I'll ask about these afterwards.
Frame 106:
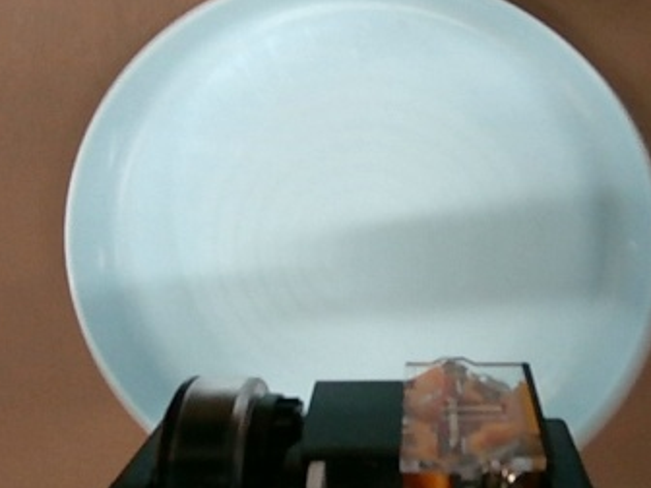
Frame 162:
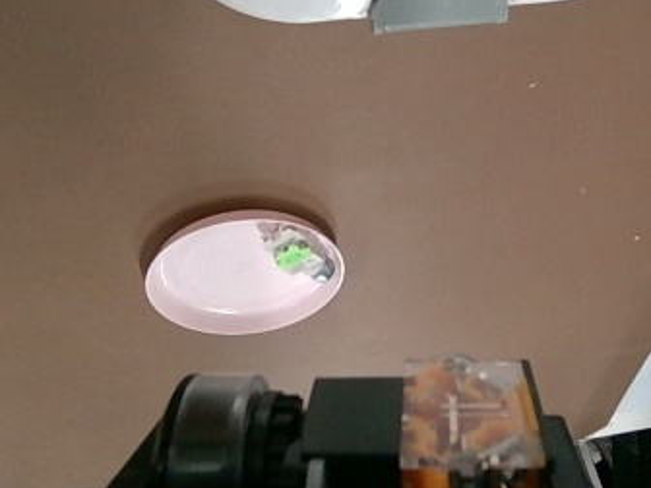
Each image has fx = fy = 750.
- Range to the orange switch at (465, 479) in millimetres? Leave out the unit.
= 118
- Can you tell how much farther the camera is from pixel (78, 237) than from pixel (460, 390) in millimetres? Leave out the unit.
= 515
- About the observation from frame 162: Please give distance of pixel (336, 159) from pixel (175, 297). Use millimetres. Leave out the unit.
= 213
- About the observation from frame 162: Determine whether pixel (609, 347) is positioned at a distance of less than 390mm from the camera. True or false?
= false
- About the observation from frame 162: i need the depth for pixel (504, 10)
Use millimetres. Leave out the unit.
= 333
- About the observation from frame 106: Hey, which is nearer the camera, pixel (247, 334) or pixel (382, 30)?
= pixel (382, 30)
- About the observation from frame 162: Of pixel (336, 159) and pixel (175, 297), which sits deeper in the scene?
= pixel (175, 297)
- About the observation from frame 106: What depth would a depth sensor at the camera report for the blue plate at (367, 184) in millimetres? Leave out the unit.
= 239
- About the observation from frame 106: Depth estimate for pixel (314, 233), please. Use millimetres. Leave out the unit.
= 247
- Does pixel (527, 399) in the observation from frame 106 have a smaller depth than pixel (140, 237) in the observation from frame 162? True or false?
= true
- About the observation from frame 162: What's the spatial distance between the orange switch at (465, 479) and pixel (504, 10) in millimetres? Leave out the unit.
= 266
